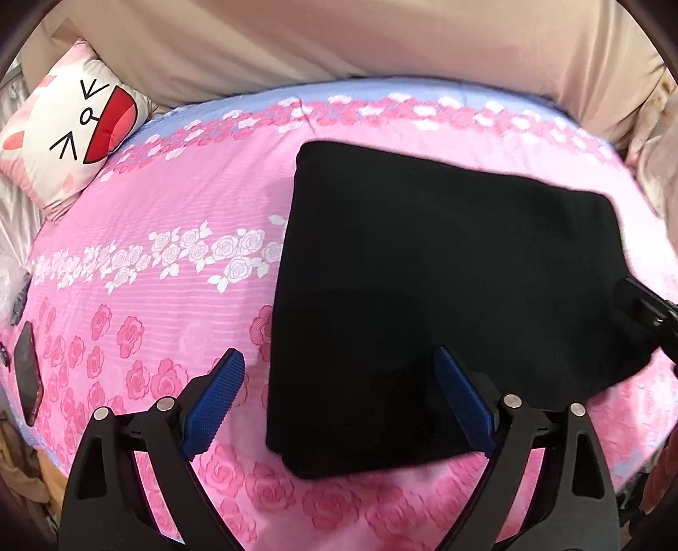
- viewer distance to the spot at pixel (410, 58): 13.1 in
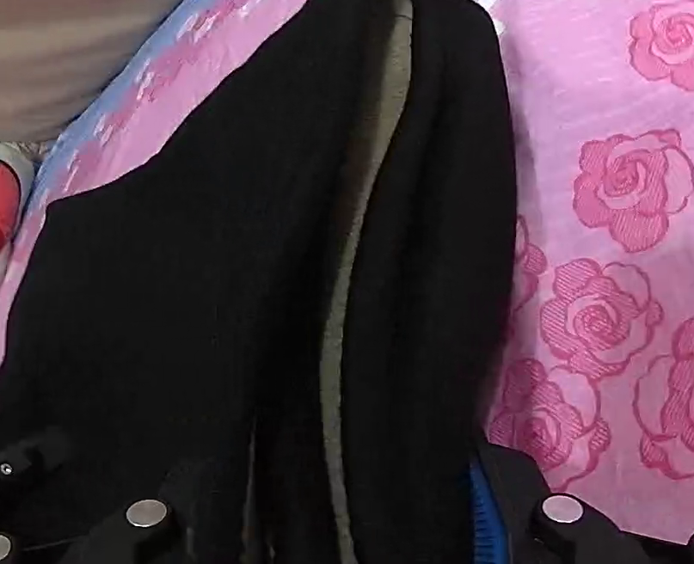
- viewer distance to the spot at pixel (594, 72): 5.1 in
